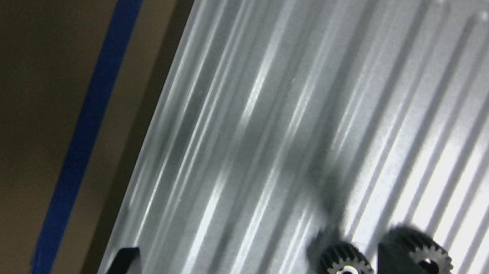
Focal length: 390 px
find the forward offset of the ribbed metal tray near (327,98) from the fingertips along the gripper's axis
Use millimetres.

Approximately 7 mm.

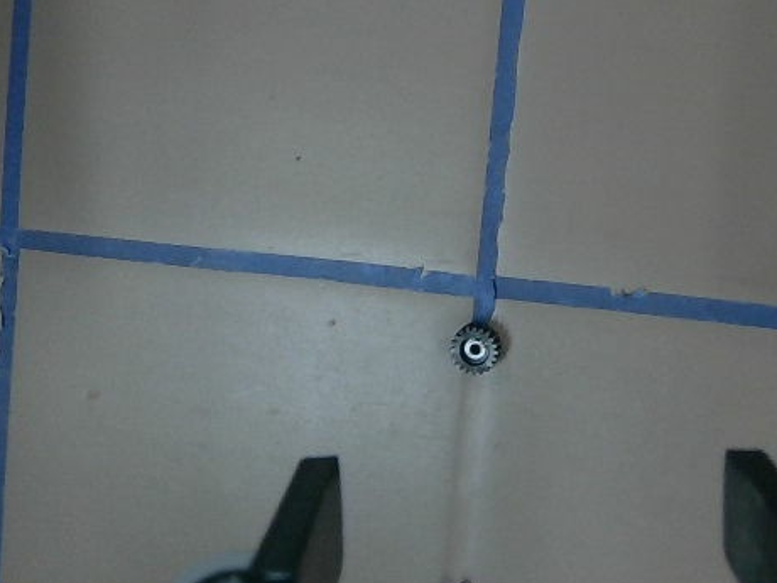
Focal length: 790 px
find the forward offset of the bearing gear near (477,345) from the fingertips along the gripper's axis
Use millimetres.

Approximately 186 mm.

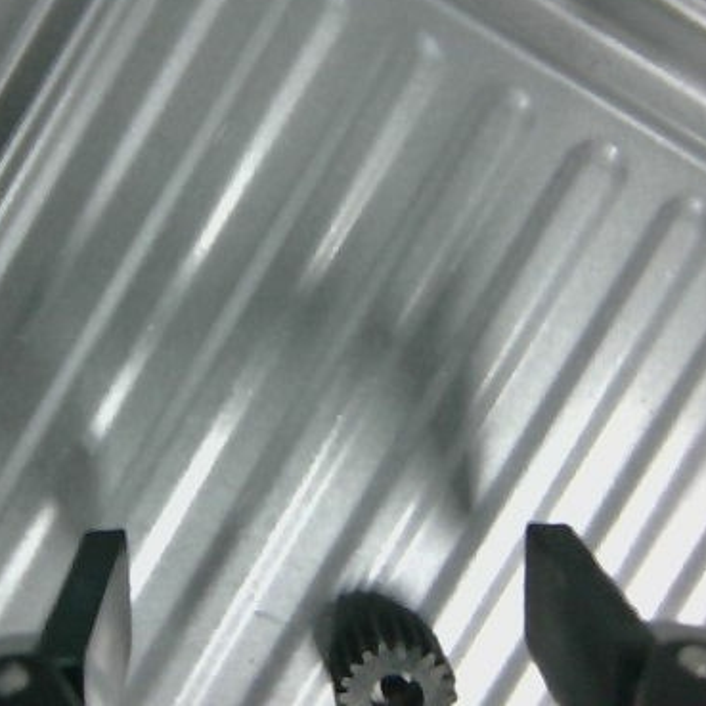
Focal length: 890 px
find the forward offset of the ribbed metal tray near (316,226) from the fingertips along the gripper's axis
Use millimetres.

Approximately 7 mm.

